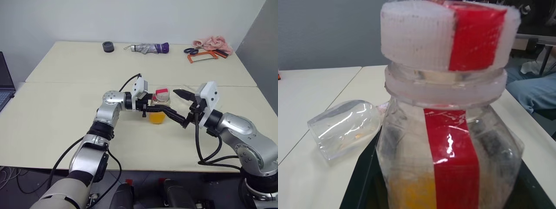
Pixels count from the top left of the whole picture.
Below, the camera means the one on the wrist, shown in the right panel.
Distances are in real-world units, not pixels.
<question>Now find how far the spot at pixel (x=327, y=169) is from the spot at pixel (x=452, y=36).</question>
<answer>0.239 m</answer>
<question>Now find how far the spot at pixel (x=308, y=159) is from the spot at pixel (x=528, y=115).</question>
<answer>0.365 m</answer>
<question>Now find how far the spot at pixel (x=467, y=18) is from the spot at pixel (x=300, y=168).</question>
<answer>0.273 m</answer>
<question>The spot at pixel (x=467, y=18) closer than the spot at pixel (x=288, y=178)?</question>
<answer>yes</answer>
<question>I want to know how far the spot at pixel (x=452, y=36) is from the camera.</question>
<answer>0.061 m</answer>
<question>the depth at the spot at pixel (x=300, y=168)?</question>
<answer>0.231 m</answer>
